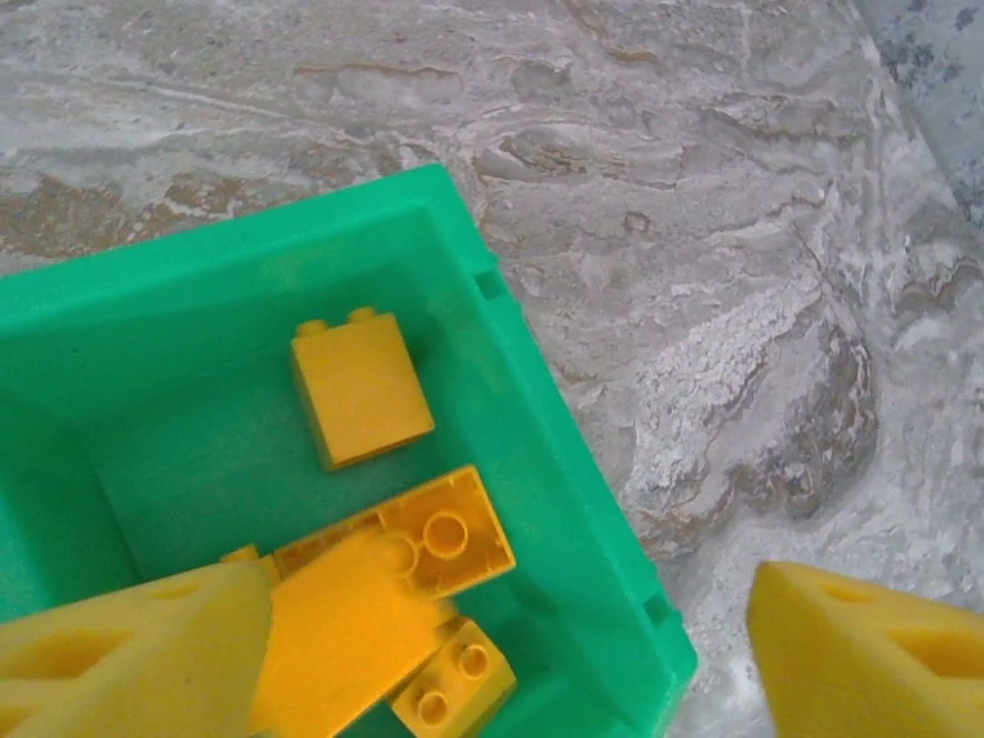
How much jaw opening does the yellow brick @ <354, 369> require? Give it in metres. approx. 0.032m
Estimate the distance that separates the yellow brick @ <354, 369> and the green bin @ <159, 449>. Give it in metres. approx. 0.065m
